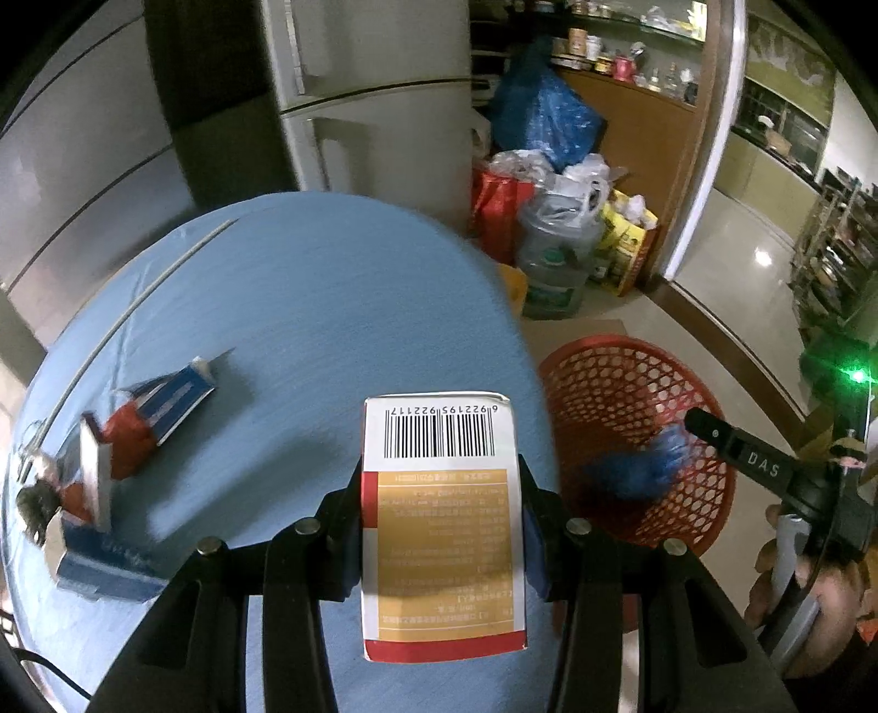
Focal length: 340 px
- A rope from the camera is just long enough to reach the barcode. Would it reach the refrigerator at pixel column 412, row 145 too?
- No.
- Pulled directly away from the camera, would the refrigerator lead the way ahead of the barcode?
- Yes.
